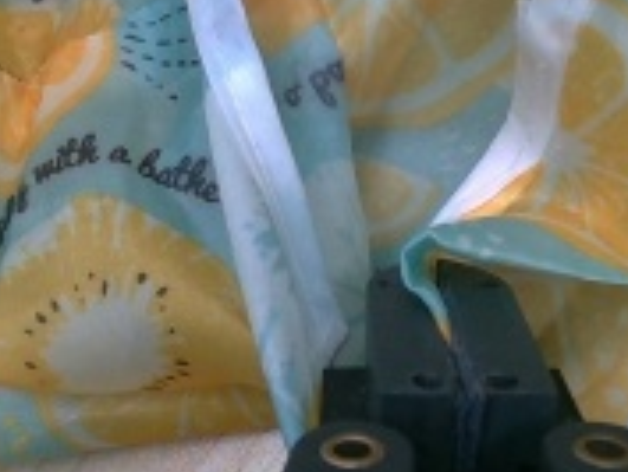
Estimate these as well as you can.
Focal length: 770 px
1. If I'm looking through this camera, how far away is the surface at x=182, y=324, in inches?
About 3.8 inches.
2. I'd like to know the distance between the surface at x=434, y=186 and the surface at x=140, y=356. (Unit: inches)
About 1.9 inches.
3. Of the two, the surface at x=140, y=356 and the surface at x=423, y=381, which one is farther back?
The surface at x=140, y=356.
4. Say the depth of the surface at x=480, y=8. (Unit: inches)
About 4.3 inches.
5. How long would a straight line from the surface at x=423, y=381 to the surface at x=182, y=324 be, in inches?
About 1.3 inches.
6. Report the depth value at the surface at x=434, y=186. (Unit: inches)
About 4.4 inches.
